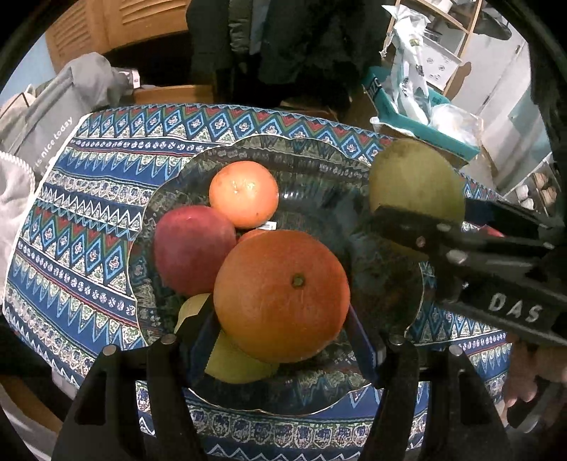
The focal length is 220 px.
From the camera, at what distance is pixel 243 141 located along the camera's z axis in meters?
0.201

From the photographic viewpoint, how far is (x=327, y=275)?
0.086 metres

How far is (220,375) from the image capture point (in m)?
0.115

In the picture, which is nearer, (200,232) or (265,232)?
(265,232)

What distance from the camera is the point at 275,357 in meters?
0.081

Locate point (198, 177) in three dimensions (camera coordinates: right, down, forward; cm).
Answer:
(-7.9, -5.8, 19.0)

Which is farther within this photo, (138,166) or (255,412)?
(138,166)

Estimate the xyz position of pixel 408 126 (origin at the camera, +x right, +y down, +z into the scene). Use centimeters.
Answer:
(28.4, -25.3, 38.0)

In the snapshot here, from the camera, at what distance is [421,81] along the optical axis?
337mm

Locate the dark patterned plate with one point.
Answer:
(312,199)

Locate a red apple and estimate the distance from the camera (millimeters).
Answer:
(193, 248), 138 millimeters

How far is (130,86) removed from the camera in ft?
1.575

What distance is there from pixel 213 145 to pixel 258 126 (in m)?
0.063

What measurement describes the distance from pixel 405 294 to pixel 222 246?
0.479 feet

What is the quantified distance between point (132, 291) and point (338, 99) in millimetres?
745

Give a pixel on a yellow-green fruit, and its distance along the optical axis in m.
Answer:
[230, 358], 0.115 m

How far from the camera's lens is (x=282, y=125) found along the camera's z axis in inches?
10.18

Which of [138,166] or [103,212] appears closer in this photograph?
[103,212]

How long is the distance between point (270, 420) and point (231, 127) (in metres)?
0.324

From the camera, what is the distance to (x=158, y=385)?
0.153 feet
